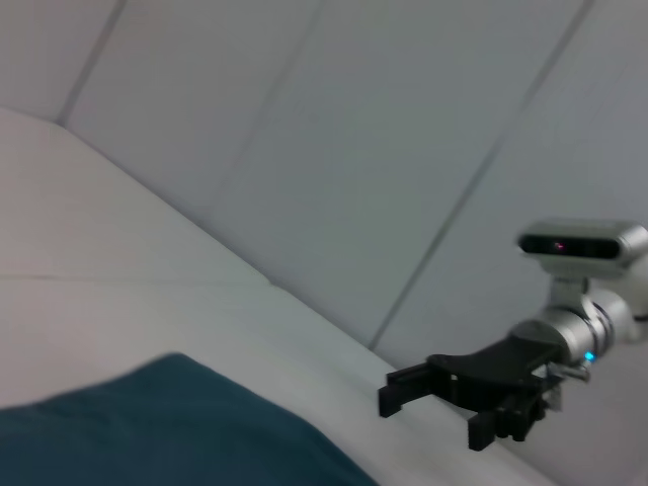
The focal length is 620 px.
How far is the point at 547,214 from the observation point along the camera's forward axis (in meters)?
0.85

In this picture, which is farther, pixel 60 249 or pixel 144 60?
pixel 144 60

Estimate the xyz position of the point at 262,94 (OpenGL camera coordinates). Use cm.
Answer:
(-9.2, 25.5, -103.4)

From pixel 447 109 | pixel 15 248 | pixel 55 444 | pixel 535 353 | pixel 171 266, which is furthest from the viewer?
pixel 447 109

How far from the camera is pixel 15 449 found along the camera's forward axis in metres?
0.35

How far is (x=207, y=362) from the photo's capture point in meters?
0.59

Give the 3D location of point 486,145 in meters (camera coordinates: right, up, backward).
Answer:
(0.242, 0.146, -0.889)

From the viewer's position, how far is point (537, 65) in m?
0.87

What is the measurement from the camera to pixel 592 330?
1.824 feet

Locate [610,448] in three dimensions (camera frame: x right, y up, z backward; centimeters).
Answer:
(38.2, -26.3, -81.5)

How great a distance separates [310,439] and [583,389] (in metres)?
0.46

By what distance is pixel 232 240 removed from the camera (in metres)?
1.04

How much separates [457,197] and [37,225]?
557 mm

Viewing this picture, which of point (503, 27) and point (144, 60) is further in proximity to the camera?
point (144, 60)

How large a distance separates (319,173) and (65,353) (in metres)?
0.58

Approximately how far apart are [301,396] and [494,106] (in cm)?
51.0

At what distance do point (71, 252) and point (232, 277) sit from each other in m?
0.27

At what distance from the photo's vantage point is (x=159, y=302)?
2.172 feet

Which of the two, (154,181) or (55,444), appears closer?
(55,444)

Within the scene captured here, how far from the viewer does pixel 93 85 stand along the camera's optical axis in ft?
3.82

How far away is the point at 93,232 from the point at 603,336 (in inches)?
22.53

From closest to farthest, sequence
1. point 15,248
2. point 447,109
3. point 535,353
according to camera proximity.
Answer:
point 535,353, point 15,248, point 447,109

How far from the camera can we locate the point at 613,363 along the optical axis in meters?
0.81
